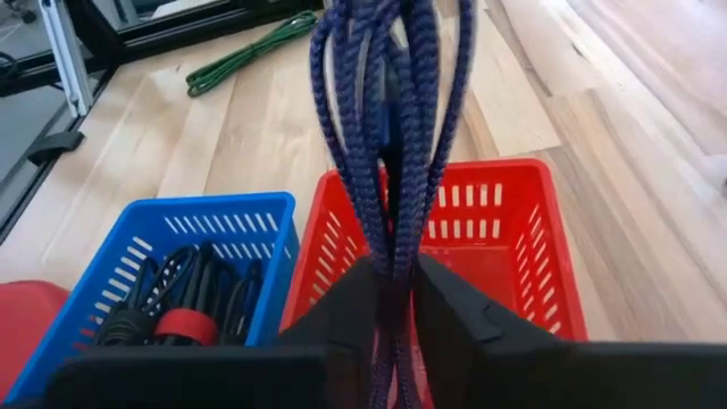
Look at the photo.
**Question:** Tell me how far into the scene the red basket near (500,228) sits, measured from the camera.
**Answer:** 7.9 inches

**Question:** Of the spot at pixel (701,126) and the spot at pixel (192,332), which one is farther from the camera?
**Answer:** the spot at pixel (701,126)

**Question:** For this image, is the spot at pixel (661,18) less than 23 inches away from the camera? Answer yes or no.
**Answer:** yes

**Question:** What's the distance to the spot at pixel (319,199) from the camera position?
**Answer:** 7.4 inches

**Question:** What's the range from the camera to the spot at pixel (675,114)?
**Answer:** 9.5 inches

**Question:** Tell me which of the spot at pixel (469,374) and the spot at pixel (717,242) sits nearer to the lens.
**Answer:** the spot at pixel (469,374)

